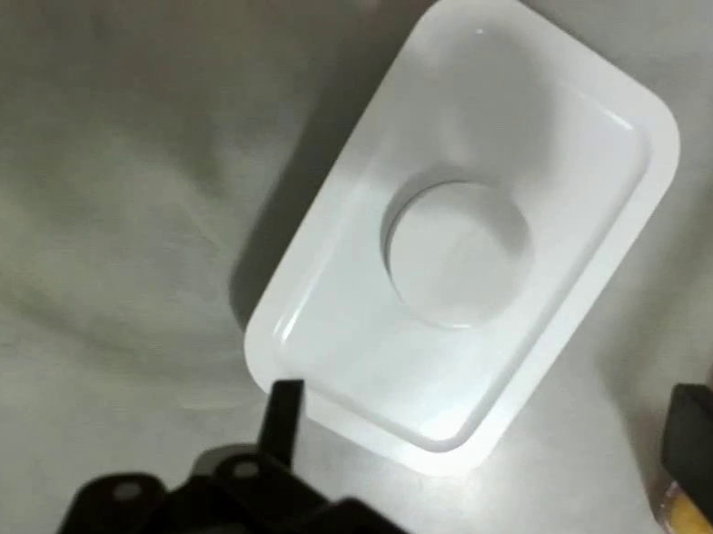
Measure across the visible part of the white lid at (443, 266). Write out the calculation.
True size ≈ 18.4 cm
Edge pixels: (340, 433), (580, 44)
Size in pixels = √((580 - 340)² + (433 - 44)²) = 457 px
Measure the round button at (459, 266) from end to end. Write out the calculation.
True size ≈ 6.0 cm
Edge pixels: (459, 182), (459, 327)
Size in pixels = 327 - 182 = 145 px
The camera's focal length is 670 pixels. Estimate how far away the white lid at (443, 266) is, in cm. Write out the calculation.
Distance from the camera = focal length · true size / size in pixels = 670 · 18.4 / 457 = 27.0 cm
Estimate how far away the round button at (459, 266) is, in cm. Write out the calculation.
Distance from the camera = focal length · true size / size in pixels = 670 · 6.0 / 145 = 27.7 cm
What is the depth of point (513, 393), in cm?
29.2
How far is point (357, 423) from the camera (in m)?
0.293
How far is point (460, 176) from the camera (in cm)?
26.8
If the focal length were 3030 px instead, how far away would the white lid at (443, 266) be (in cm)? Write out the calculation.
Distance from the camera = focal length · true size / size in pixels = 3030 · 18.4 / 457 = 122.0 cm
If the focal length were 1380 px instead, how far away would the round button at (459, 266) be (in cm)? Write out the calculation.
Distance from the camera = focal length · true size / size in pixels = 1380 · 6.0 / 145 = 57.1 cm
